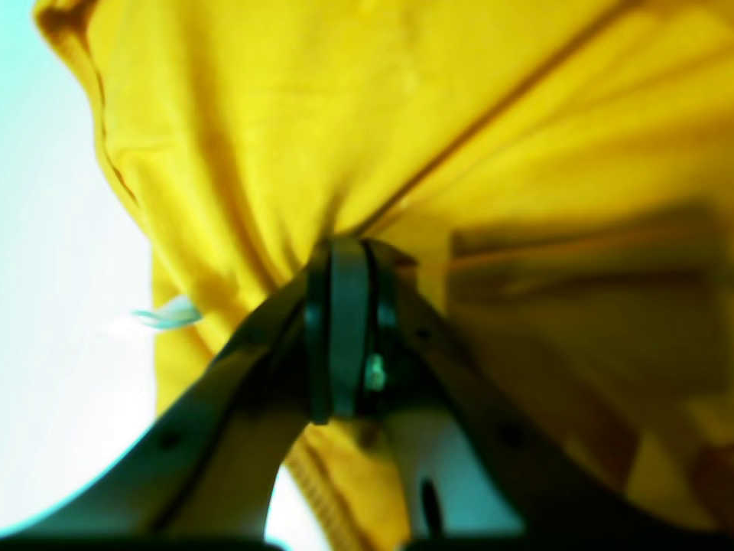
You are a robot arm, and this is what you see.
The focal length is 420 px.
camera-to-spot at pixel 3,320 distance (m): 0.174
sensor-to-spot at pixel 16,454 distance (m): 0.183
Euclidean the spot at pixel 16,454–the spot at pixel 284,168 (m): 0.191
